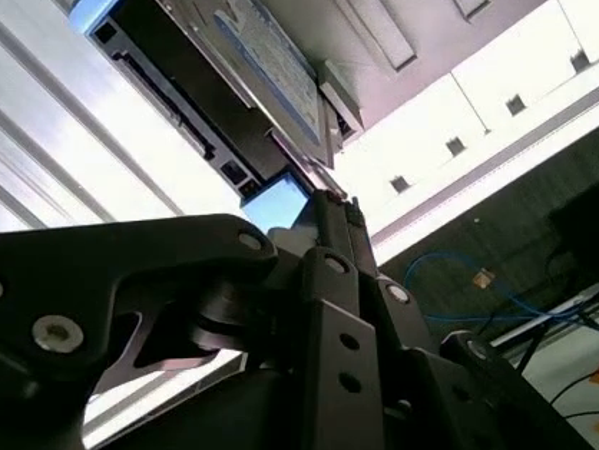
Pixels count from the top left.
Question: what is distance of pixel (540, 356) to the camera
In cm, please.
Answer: around 129.9cm

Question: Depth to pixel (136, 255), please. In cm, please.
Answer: around 9.5cm

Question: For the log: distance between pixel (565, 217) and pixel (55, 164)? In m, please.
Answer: around 1.154m

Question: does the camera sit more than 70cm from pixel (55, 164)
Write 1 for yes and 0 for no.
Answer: 0

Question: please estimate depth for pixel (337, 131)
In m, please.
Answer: around 0.270m

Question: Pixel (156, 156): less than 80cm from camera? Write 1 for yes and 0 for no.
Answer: 1

